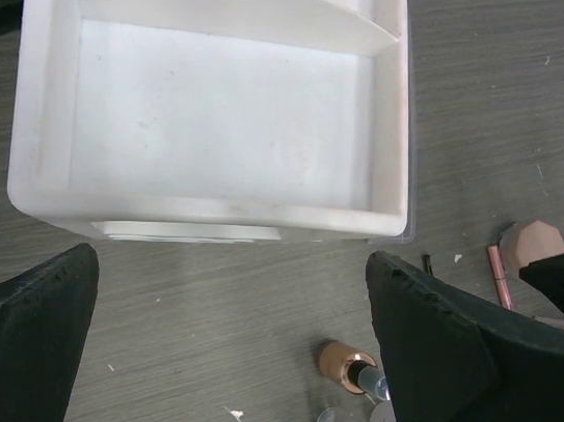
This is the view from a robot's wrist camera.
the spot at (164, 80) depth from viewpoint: 20.9 centimetres
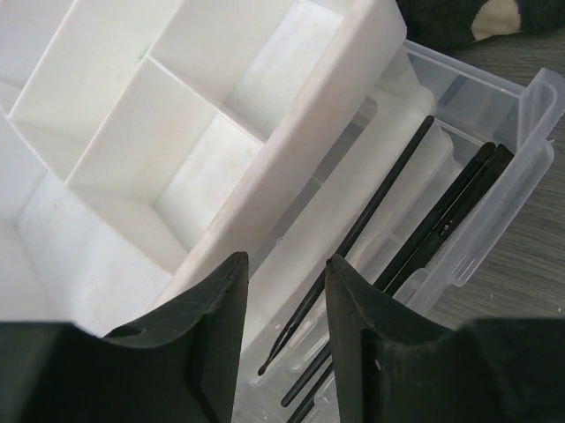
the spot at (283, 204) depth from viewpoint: 15.5 centimetres
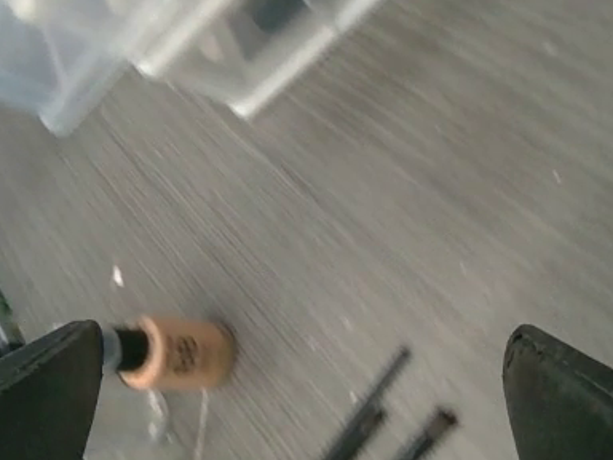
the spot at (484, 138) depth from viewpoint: 29.8 centimetres
